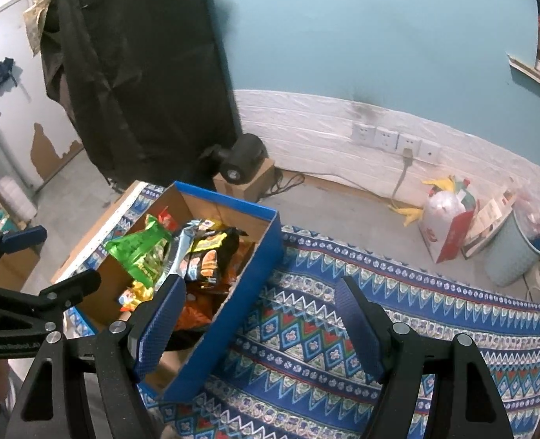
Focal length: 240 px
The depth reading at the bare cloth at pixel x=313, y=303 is 35 centimetres.
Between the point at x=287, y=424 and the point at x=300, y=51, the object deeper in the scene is the point at x=300, y=51.
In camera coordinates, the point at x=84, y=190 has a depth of 139 centimetres.
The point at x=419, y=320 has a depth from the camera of 32 centimetres.
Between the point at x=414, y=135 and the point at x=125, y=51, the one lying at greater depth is the point at x=414, y=135.
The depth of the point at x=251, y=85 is 86 centimetres.
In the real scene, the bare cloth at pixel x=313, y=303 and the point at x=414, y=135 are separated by 69 centimetres, point to point.
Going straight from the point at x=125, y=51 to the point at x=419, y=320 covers 93 centimetres.
